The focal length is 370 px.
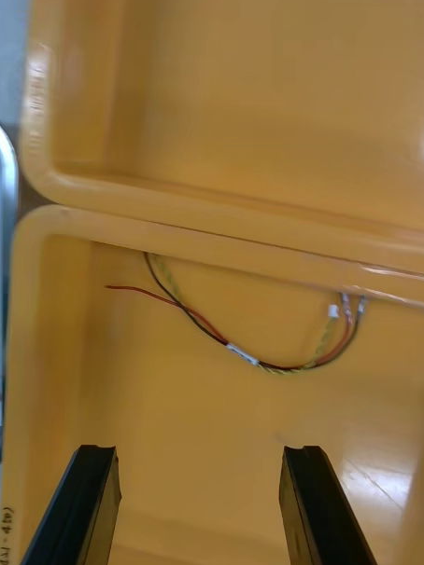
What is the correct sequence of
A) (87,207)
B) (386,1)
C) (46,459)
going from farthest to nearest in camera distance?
(46,459), (386,1), (87,207)

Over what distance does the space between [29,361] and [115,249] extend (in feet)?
0.294

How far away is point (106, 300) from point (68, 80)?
14.0 cm

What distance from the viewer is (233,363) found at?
0.265 meters

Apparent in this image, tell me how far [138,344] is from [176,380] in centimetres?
3.8

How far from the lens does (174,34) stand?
8.57 inches

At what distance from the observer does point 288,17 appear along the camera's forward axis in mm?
212

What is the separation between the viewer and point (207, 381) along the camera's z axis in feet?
0.884

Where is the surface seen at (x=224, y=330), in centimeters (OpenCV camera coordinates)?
(0.9, 3.4, 26.0)

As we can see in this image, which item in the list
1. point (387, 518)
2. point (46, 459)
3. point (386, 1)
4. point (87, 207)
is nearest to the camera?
point (87, 207)

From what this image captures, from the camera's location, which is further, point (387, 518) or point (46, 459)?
point (387, 518)

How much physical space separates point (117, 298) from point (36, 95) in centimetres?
13.5

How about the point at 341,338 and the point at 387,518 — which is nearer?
the point at 341,338

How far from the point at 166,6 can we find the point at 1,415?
29.7 cm

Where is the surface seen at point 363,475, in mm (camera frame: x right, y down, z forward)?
(115, 147, 281)

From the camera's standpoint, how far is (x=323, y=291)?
0.816 ft

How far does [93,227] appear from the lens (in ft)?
0.600

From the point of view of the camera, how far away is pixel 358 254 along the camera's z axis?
0.589ft

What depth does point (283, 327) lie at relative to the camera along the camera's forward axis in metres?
0.257

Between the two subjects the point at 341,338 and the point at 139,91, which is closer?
the point at 139,91

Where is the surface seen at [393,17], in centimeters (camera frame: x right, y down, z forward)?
(10.3, -15.1, 20.9)

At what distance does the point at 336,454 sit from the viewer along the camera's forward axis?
0.912 ft

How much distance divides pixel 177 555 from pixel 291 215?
0.300m
